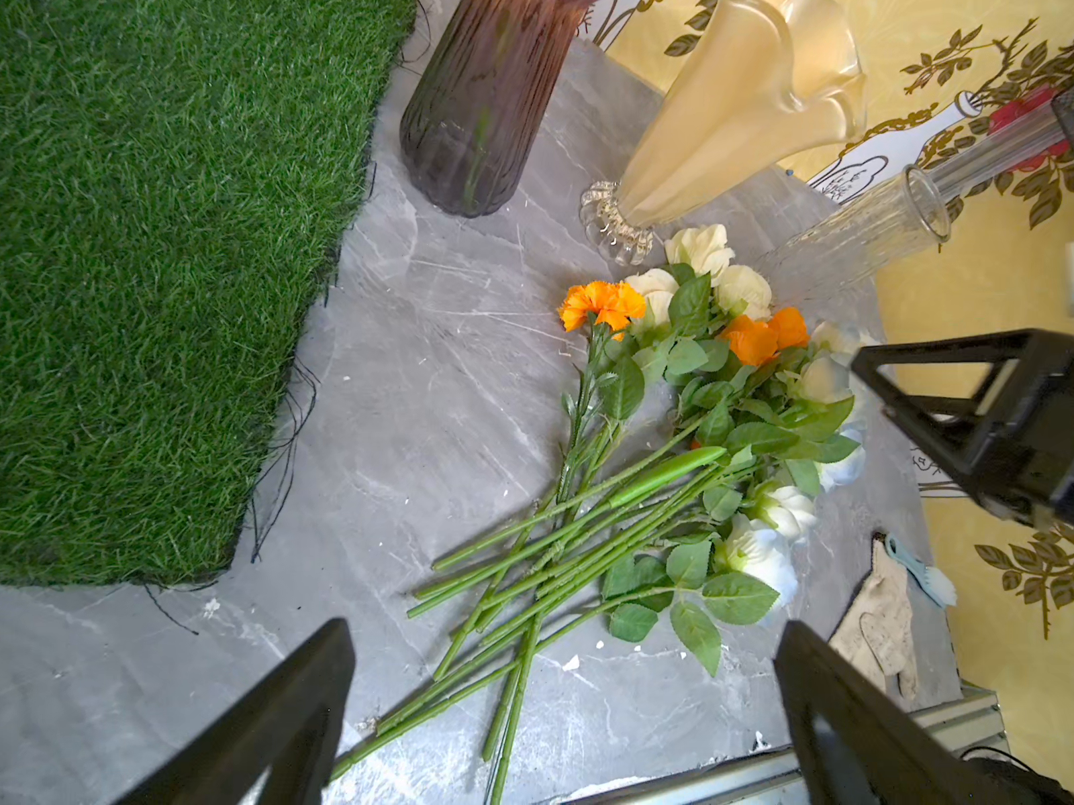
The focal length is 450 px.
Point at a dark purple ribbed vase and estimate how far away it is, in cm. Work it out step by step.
Position in the image: (476, 107)
Opposite edges: (427, 69), (542, 115)
Size in the image = sqrt((542 - 427)**2 + (115 - 69)**2) = 124 px
Real size ~ 8.5 cm
Distance from the camera = focal length * real size / size in the image = 450 * 8.5 / 124 = 30.8 cm
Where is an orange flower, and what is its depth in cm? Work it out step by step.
Position in the image: (615, 303)
Opposite edges: (560, 306), (646, 306)
Size in the image = 646 - 560 = 86 px
Real size ~ 7.6 cm
Distance from the camera = focal length * real size / size in the image = 450 * 7.6 / 86 = 39.8 cm
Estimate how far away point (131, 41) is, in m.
0.287
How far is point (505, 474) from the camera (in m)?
0.352
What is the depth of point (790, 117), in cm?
29.9
